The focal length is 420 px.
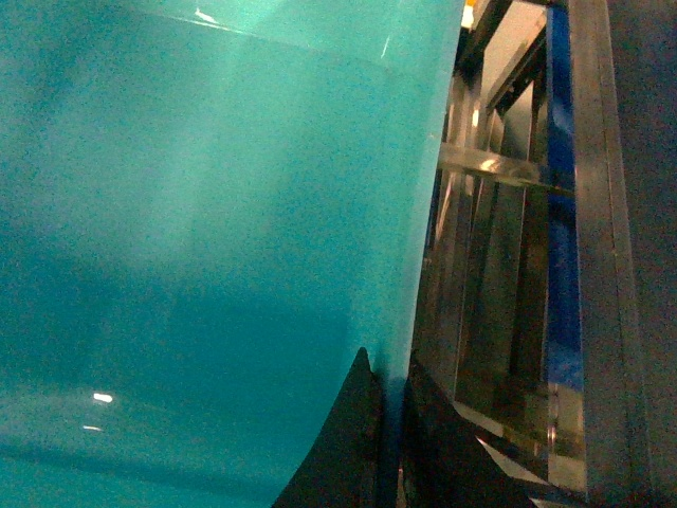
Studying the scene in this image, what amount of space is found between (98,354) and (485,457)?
0.566ft

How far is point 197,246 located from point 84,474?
4.02 inches

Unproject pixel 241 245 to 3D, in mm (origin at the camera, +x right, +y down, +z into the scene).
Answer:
(-49, -8, 196)

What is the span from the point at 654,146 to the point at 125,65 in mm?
339

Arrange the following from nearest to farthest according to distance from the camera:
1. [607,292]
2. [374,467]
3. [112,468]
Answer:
[374,467] < [112,468] < [607,292]

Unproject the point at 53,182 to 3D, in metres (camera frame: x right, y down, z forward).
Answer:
(-0.138, -0.037, 0.197)

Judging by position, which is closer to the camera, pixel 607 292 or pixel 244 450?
pixel 244 450

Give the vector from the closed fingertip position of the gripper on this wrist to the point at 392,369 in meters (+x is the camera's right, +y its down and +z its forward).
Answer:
(0.000, -0.001, -0.016)

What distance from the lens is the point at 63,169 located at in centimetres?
19.9

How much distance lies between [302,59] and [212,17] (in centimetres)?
5.2

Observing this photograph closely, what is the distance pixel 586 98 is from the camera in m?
0.328

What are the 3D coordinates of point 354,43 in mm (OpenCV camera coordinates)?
(4, -110, 213)

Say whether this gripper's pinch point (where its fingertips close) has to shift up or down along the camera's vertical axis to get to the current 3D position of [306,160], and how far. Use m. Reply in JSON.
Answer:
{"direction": "up", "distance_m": 0.073}

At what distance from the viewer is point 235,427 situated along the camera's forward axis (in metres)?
0.174

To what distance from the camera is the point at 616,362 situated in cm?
24.5

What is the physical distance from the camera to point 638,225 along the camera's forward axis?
26.9 cm

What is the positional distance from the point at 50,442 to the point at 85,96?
160mm

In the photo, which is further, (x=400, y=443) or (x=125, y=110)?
(x=125, y=110)

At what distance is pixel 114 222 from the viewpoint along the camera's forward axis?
19.6 cm

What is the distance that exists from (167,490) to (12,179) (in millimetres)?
156

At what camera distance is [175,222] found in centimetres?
19.8

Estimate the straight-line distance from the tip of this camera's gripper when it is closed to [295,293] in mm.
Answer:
96

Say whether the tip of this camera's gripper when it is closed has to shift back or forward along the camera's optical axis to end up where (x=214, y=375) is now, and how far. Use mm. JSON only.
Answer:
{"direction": "forward", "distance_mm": 79}

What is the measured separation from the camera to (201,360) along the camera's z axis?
7.14 inches

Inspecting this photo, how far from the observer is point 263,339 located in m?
0.185

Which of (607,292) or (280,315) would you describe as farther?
(607,292)

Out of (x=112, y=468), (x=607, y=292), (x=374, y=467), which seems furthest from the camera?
(x=607, y=292)
